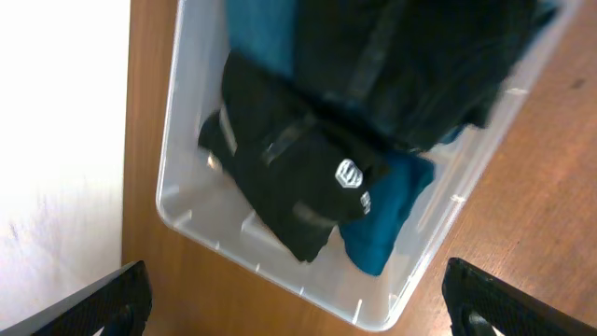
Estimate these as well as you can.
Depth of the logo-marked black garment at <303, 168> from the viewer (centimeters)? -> It's roughly 26.6 cm from the lens.
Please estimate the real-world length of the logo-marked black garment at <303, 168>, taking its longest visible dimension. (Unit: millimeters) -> Approximately 180 mm.
